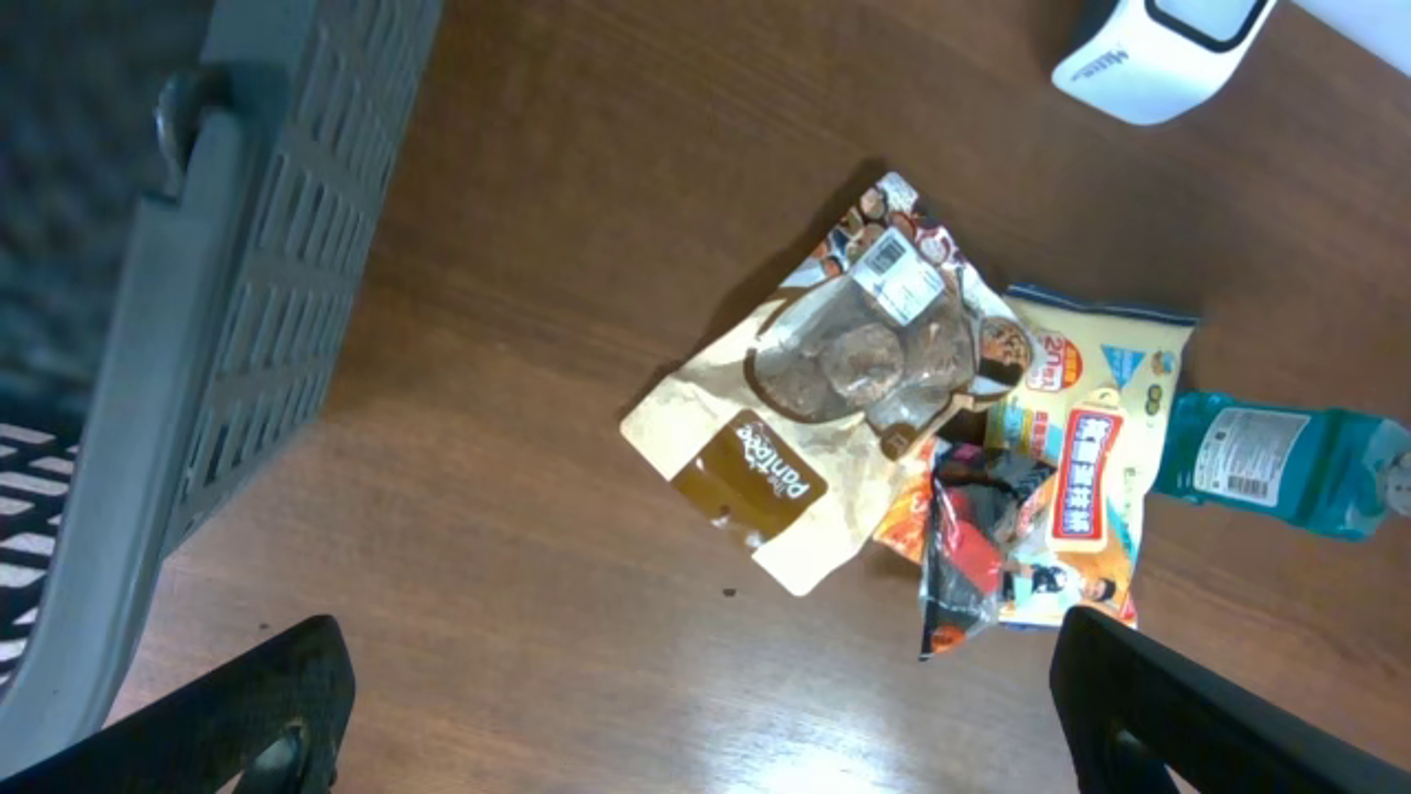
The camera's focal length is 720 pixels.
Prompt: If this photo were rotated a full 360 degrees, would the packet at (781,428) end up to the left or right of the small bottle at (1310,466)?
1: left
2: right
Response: 1

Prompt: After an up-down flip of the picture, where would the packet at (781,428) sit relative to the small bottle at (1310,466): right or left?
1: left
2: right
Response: 1

